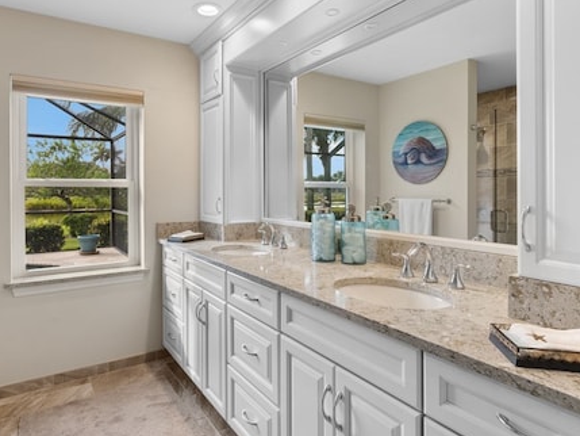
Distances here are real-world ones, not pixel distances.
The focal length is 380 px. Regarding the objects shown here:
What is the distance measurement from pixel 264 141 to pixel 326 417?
186cm

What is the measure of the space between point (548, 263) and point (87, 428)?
7.34 feet

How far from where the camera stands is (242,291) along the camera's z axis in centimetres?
176

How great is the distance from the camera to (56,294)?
243 centimetres

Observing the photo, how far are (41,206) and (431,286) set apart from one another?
244 centimetres

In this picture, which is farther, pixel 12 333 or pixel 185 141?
pixel 185 141

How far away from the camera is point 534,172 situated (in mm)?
1015

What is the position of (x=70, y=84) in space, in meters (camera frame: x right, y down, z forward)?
(-1.45, -0.88, 2.37)

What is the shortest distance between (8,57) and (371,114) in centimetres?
220

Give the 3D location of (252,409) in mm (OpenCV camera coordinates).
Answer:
(-174, 835, 1722)

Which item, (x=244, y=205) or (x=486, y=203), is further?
(x=244, y=205)

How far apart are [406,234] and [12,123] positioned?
2.46 metres

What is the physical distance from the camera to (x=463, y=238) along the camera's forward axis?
1.57 meters

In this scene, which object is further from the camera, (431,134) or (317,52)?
(317,52)

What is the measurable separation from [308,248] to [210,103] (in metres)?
1.29

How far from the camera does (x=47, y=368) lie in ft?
7.92

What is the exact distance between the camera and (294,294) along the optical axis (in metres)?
1.40

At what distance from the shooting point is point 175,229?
9.32ft

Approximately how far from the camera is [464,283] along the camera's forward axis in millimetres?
1496

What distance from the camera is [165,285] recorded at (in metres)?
2.74

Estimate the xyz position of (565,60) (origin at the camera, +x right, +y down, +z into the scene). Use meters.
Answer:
(0.65, -0.38, 0.95)

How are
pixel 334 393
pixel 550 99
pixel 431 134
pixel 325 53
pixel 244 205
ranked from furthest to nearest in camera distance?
pixel 244 205
pixel 325 53
pixel 431 134
pixel 334 393
pixel 550 99

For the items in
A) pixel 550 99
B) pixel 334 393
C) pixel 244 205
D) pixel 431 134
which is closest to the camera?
pixel 550 99
